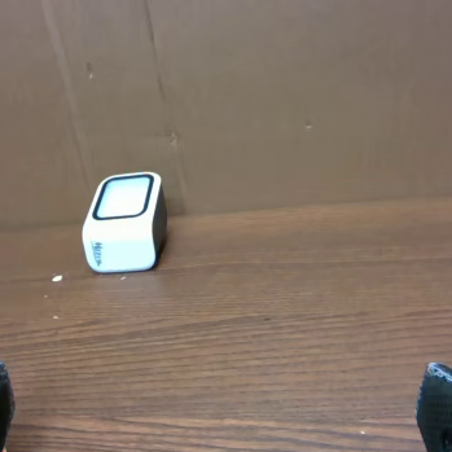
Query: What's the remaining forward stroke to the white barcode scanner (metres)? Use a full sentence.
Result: The white barcode scanner lies ahead of the gripper tips, along the gripper axis, by 0.39 m.
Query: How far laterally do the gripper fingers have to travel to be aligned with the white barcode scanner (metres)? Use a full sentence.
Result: Lining my fingers up with the white barcode scanner takes a sideways move of 0.11 m to the left.
